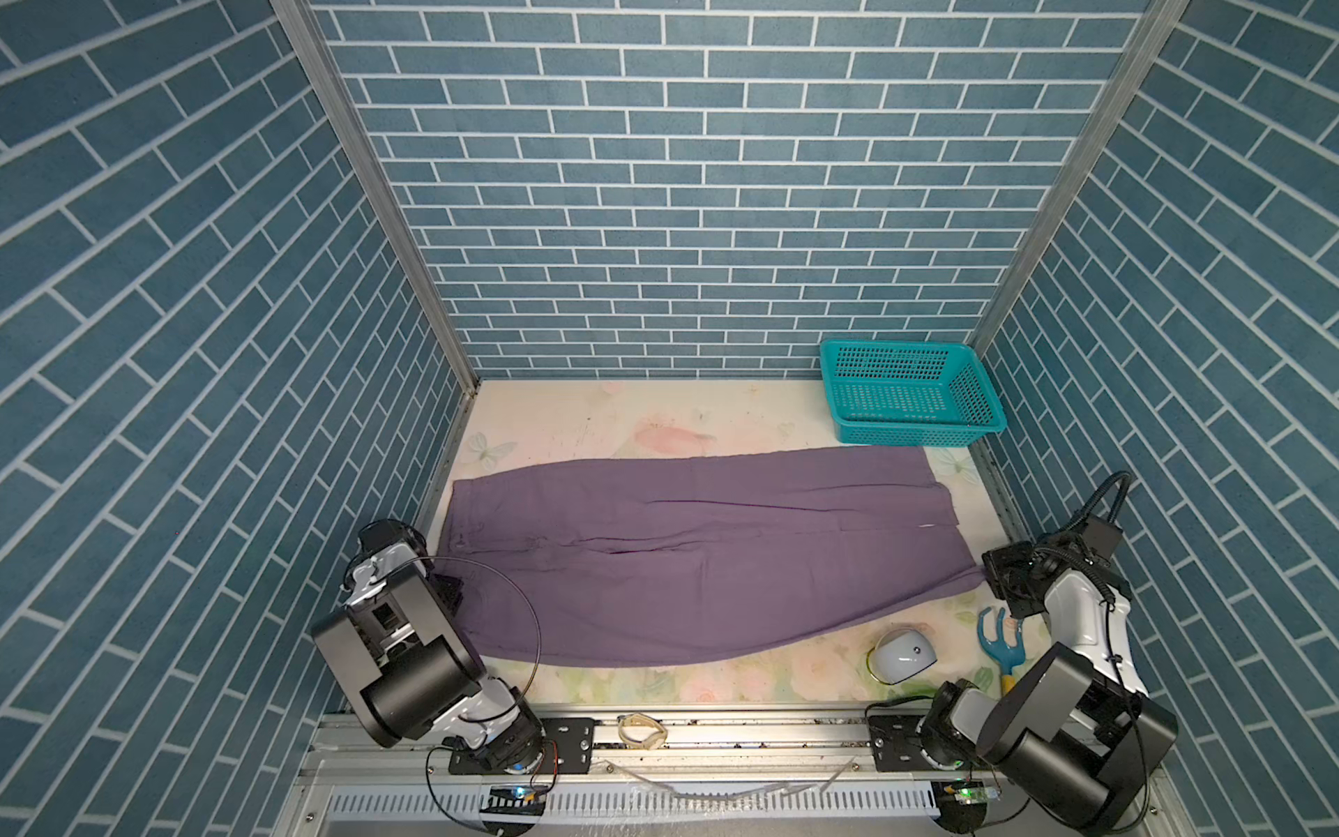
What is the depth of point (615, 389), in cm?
122.9
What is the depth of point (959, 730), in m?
0.638
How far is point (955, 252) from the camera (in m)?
1.014
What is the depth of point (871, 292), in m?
1.081
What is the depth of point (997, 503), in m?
1.050
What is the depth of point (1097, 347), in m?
0.848
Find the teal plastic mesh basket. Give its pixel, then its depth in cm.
(875, 393), 121.7 cm
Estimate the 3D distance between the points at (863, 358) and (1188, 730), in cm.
80.9
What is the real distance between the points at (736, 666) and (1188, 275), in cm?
85.1
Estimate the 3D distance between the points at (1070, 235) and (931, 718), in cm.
84.2
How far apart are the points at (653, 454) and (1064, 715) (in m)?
0.804
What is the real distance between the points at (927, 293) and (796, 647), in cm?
76.6
